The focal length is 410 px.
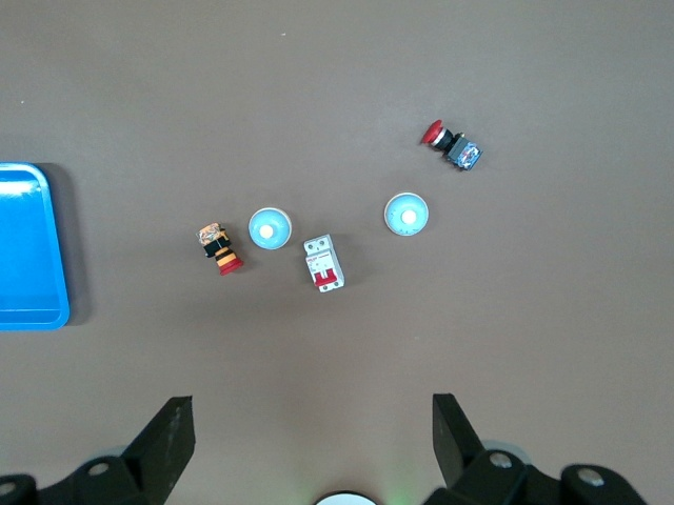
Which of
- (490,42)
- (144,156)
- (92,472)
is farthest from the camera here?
(144,156)

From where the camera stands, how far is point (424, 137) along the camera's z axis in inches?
22.50

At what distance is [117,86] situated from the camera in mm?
594

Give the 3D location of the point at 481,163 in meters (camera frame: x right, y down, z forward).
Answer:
(0.207, -0.132, 0.591)

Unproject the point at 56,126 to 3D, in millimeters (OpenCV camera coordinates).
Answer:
(-428, -193, 610)

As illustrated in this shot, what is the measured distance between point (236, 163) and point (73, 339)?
413 millimetres

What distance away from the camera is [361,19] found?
0.560m

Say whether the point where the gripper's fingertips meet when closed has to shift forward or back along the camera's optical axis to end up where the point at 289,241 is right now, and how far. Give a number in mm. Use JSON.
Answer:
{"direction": "forward", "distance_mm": 466}

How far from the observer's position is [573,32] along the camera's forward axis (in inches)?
21.66

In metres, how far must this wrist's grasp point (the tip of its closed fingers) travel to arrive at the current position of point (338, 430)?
0.581

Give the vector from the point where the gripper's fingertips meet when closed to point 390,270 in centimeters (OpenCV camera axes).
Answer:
(8.9, -3.4, 46.7)

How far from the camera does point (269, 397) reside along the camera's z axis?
685 millimetres

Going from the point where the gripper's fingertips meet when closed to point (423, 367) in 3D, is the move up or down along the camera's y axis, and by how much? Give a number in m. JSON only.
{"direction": "down", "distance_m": 0.125}

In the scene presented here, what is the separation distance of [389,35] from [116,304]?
0.591 metres

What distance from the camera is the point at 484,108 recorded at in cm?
57.6

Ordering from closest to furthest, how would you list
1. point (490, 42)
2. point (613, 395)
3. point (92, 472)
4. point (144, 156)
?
point (92, 472)
point (490, 42)
point (144, 156)
point (613, 395)

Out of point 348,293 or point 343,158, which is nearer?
point 343,158

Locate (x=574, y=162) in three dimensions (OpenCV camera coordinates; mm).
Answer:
(340, -133, 585)

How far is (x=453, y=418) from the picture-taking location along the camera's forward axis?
0.421 ft

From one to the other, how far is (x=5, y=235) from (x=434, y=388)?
735mm

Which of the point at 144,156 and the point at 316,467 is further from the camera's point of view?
the point at 316,467

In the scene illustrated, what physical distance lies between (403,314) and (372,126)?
290mm

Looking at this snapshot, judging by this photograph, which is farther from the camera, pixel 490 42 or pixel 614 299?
pixel 614 299

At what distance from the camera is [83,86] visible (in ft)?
1.957

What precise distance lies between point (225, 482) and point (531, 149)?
0.750m

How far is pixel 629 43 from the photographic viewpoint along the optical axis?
55.0cm

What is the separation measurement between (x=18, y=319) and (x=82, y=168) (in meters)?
0.272
